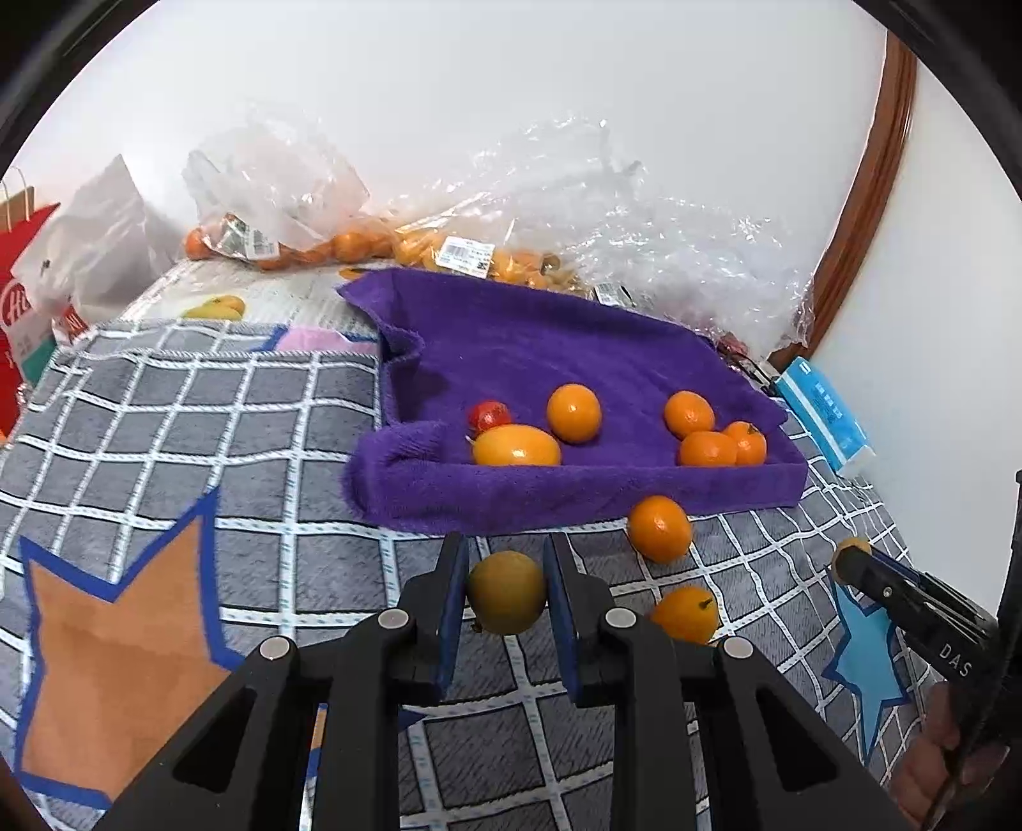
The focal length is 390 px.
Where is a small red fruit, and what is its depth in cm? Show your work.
Pixel: (487, 413)
Edges: (468, 422), (508, 408)
Size in pixels = sqrt((508 - 468)^2 + (422 - 408)^2) = 42 px
Real size ≈ 2.2 cm
Distance from the camera = focal length * real size / size in pixels = 390 * 2.2 / 42 = 20.4 cm
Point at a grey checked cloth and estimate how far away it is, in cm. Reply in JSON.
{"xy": [190, 382], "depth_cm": 17.9}
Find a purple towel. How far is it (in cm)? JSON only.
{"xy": [466, 341], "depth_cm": 28.7}
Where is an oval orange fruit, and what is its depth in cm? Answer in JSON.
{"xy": [704, 448], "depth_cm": 22.7}
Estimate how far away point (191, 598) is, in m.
0.106
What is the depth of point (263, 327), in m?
0.234
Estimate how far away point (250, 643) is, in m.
0.106
